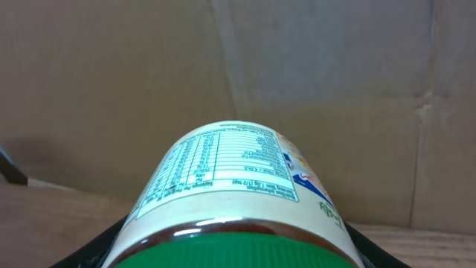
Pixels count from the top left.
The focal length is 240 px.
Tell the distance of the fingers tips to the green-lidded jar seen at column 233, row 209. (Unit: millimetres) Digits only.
41

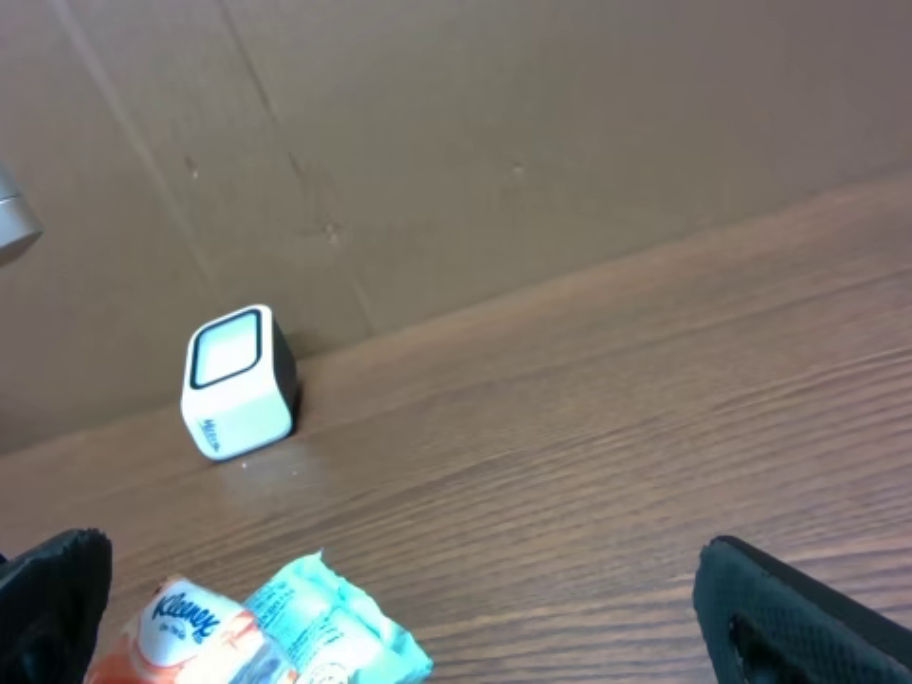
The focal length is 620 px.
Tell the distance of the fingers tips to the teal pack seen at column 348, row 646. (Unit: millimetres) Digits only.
109

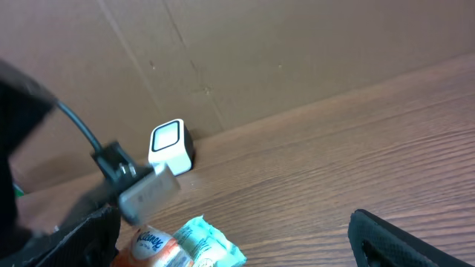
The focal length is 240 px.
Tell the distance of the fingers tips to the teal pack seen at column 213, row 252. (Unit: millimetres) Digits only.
106

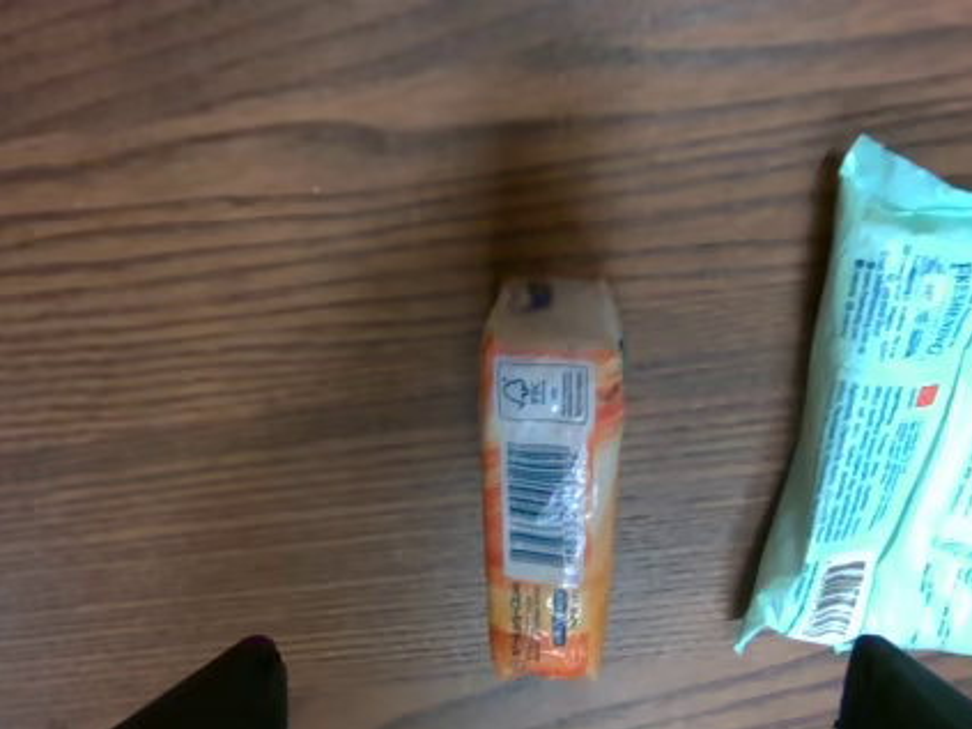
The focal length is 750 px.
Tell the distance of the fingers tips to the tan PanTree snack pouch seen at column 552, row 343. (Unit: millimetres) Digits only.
58

